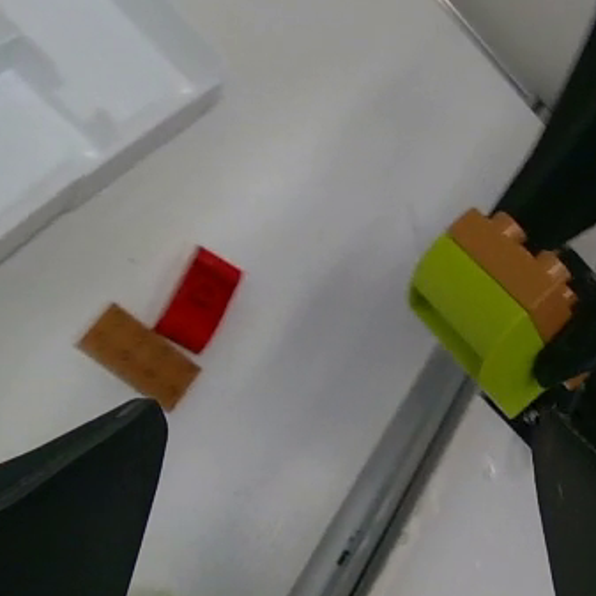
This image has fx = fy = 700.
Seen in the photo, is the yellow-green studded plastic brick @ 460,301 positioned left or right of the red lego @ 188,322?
right
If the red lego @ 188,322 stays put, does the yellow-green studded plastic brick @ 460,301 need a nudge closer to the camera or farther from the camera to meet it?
farther
